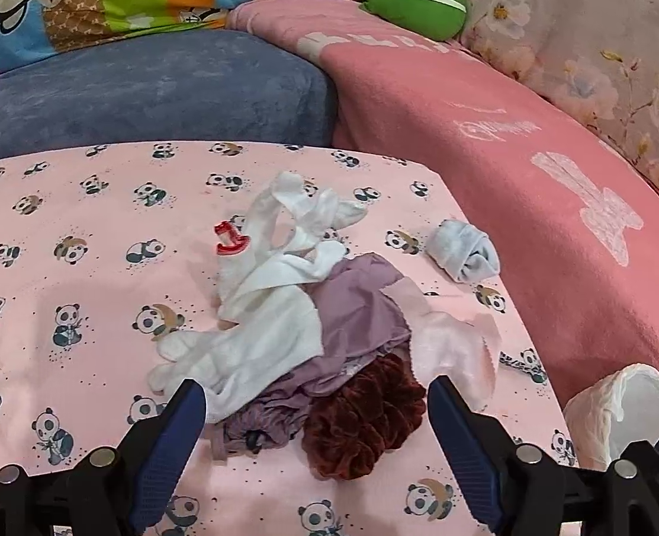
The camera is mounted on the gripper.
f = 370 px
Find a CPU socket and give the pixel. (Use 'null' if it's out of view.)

null

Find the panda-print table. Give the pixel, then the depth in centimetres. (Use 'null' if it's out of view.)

(13,313), 19.9 centimetres

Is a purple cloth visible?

yes

